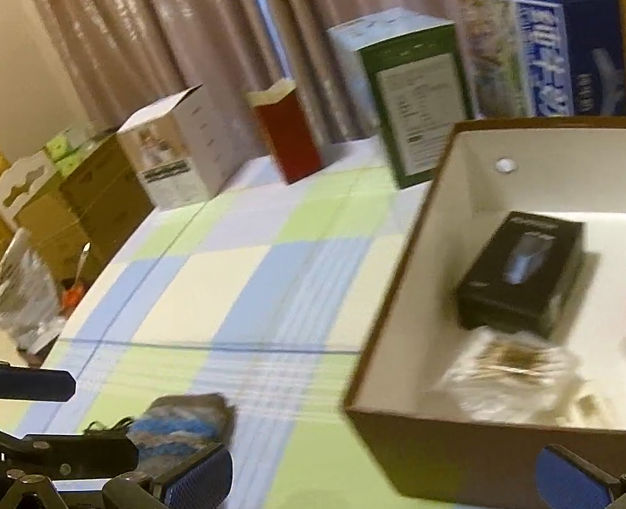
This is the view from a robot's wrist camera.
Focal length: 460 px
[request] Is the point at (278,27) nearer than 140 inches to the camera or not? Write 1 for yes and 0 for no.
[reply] 1
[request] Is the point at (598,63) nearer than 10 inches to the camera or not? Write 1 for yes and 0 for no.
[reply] 0
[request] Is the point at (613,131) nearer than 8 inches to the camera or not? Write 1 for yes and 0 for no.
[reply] 0
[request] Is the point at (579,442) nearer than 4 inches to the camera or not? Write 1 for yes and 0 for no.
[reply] 0
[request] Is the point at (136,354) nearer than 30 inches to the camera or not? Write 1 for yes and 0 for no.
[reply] 1
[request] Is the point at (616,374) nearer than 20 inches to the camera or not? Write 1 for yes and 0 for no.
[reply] 1
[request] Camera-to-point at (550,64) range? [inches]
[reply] Depth: 18.2 inches.
